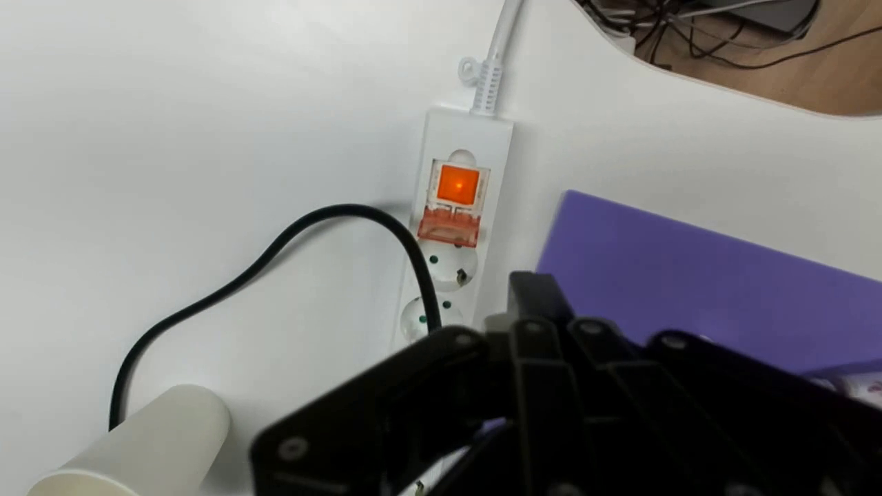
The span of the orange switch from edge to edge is 2.3 centimeters.
